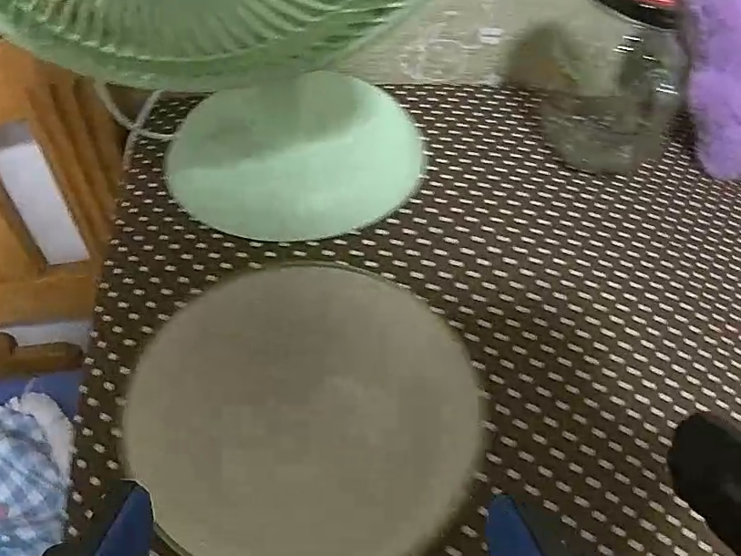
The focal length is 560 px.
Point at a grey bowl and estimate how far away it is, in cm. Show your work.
Location: (300, 425)
Opposite edges: (121, 428), (484, 428)
Size in pixels = 484 - 121 = 363 px
True size: about 11.8 cm
Distance from the camera = focal length * true size / size in pixels = 560 * 11.8 / 363 = 18.2 cm
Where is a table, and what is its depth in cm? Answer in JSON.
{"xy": [628, 344], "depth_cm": 26.7}
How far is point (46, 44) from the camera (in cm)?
19.8
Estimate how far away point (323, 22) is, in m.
0.196
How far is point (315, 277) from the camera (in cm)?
21.3
